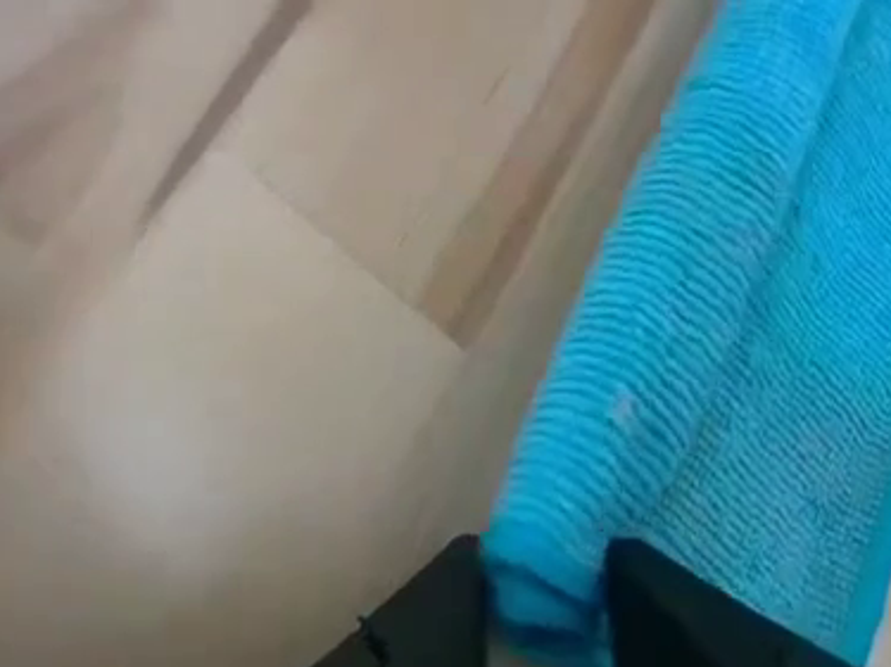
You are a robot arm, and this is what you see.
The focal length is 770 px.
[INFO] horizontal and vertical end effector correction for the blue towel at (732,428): right: 3.2 centimeters, up: 1.3 centimeters
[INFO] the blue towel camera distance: 12.7 centimeters
